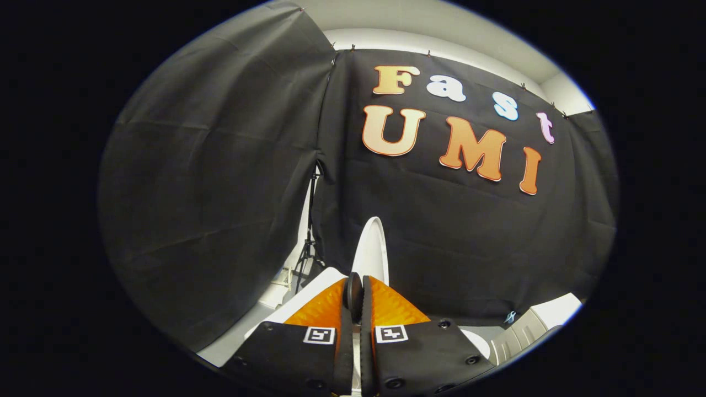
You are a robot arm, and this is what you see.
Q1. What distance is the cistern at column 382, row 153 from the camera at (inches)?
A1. Not visible.

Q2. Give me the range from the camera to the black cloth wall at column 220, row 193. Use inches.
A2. 21.1 inches.

